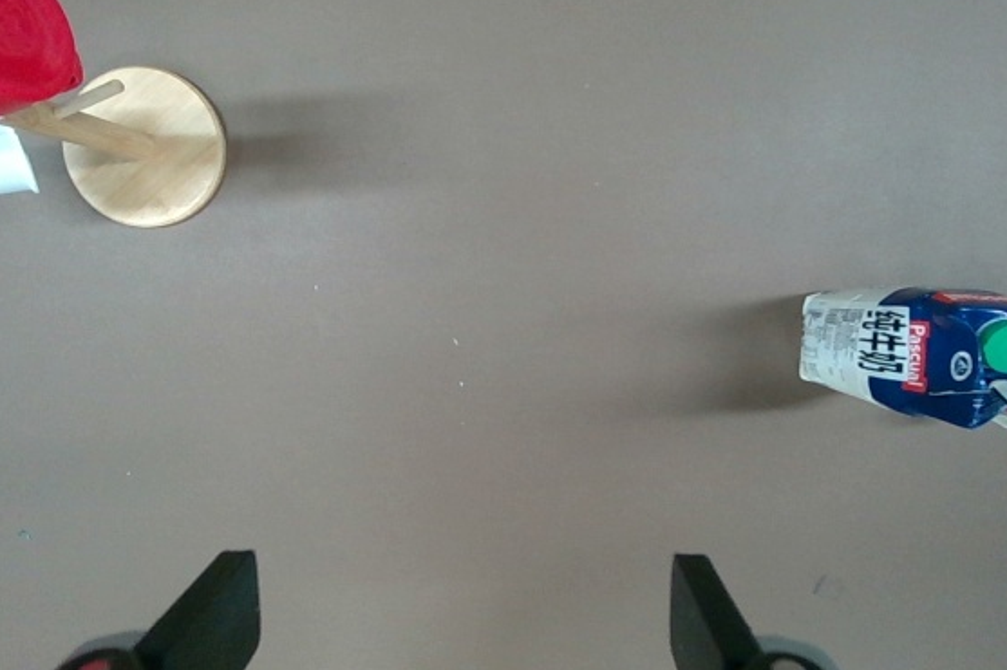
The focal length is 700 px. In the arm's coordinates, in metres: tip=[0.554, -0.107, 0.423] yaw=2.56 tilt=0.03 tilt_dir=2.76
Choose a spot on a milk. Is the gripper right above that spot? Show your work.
Milk: at (919, 356)
Spot straight below the gripper: (479, 363)
Offset right in the picture: about 0.285 m
Offset up in the picture: about 0.018 m
Picture right, in the arm's axes = (cos(yaw), sin(yaw)) = (cos(2.56), sin(2.56)) = (-0.836, 0.549)
Picture up, in the arm's axes = (-sin(yaw), cos(yaw)) = (-0.549, -0.836)
Move = offset right * picture right + offset up * picture up = 0.285 * (-0.836, 0.549) + 0.018 * (-0.549, -0.836) = (-0.248, 0.141) m
Target = tip + move = (0.554, -0.107) + (-0.248, 0.141) = (0.306, 0.034) m
Distance to move = sqrt((-0.248)^2 + 0.141^2) = 0.285 m
Lined up (within 0.02 m)? 0.285 >= 0.02, so no
